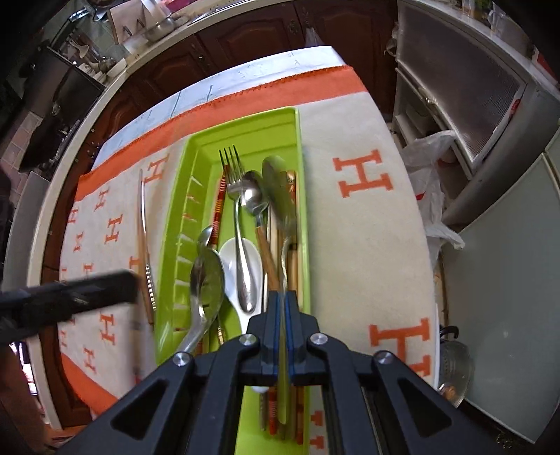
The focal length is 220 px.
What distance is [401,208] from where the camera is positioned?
151 millimetres

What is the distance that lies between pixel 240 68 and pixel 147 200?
310 millimetres

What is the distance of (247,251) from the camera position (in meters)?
0.173

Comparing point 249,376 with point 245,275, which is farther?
point 245,275

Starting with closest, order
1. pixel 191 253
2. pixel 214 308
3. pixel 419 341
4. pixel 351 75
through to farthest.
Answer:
pixel 419 341
pixel 214 308
pixel 191 253
pixel 351 75

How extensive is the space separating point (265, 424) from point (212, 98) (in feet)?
1.445

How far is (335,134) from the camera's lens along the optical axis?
0.194 m

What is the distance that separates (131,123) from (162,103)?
0.113m

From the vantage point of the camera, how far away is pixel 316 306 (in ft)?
0.501

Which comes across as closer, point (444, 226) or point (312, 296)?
point (312, 296)

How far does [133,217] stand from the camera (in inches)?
9.67

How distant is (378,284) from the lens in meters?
0.142

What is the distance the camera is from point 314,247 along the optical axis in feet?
0.548

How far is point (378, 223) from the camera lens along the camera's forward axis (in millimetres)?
155

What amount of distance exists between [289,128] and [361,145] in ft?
0.229

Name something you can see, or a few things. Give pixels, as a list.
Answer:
- blurred spoon (280, 196)

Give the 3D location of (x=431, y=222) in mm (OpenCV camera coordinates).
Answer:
(486, -58, 564)

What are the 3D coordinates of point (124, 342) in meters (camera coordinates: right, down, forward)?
(-0.195, 0.127, 0.192)
